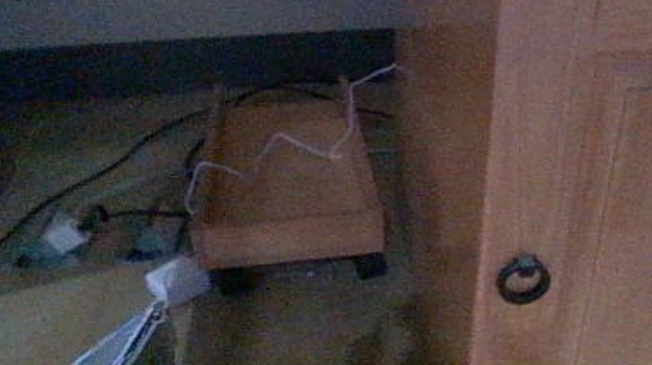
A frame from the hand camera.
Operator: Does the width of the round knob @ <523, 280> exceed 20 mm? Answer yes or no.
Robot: yes
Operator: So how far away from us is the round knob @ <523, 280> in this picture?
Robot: about 509 mm
